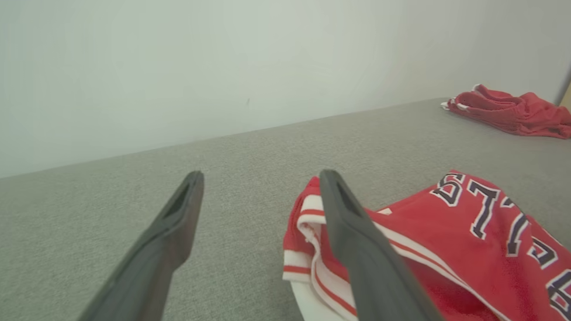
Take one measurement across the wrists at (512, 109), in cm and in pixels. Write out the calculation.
Actual size ~ 6.0 cm
Opposite edges: (509, 133), (515, 96)
Size in pixels = sqrt((515 - 509)**2 + (133 - 96)**2) = 37 px
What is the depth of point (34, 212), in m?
0.289
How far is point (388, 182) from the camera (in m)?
0.320
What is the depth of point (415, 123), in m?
0.472
